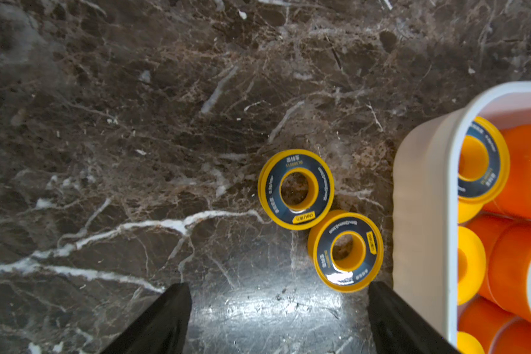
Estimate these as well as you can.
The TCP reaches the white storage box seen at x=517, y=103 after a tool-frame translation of 16.5 cm to the right, 6.1 cm up and 8.7 cm forward.
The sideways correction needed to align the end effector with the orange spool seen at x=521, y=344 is 18.5 cm to the right.
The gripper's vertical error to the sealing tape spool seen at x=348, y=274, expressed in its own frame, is 5.0 cm down.
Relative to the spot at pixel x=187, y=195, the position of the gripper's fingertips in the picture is lower.
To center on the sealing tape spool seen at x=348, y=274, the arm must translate right.
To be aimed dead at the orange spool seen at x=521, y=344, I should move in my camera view down.
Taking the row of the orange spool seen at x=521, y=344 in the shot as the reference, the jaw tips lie above it.
